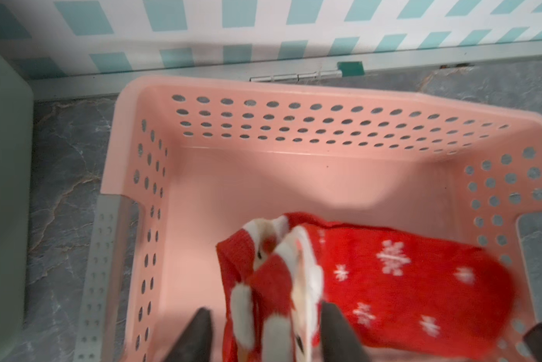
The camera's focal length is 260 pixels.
How much reach is still needed along the approach axis to get level with the basket at column 223, row 154?
Answer: 14.6 cm
After going 10 cm forward, am I still short of the matching Santa sock at column 421, row 294? (yes/no)
Answer: no
how far left or right do the fingers have to go to be in line with the matching Santa sock at column 421, row 294
Answer: right 12.4 cm
Left/right offset of the basket at column 223, row 154 with respect to the end effector?
Answer: left 3.5 cm
